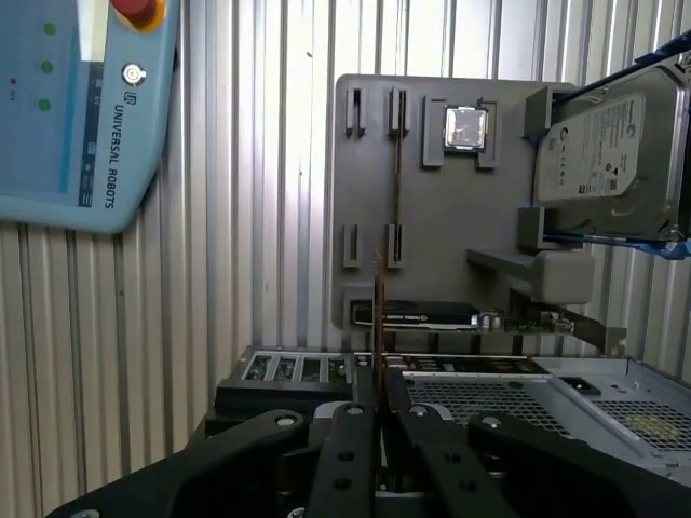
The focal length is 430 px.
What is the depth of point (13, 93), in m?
0.320
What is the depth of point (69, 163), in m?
0.327
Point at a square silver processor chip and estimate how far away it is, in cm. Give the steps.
Pixel: (466, 121)
Edges: (464, 150), (466, 107)
Size in the image = sqrt((466 - 464)**2 + (150 - 107)**2) = 43 px
Actual size ~ 3.4 cm
Distance = focal length * actual size / size in the image = 430 * 3.4 / 43 = 34.0 cm
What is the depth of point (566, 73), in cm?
36.5
